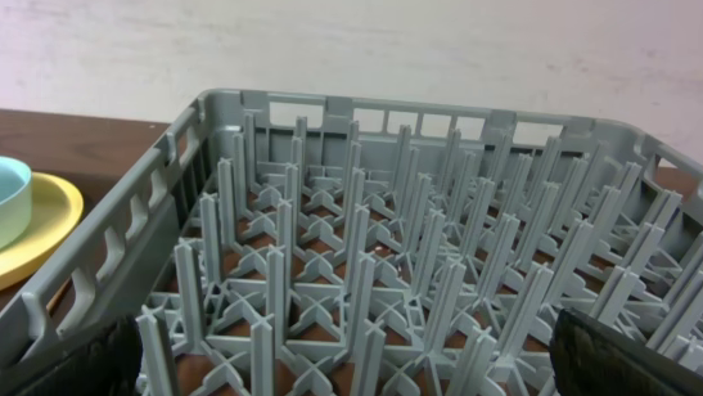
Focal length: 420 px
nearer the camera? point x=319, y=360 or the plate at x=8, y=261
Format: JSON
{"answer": "point x=319, y=360"}
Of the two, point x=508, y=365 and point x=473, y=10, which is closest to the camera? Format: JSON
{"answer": "point x=508, y=365"}
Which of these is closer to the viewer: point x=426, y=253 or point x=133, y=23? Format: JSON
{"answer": "point x=426, y=253"}
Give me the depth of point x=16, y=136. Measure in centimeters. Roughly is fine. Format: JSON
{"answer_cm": 52}
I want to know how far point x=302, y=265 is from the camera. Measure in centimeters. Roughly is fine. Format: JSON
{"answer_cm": 36}
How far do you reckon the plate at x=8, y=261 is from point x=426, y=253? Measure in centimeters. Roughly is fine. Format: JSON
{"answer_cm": 33}
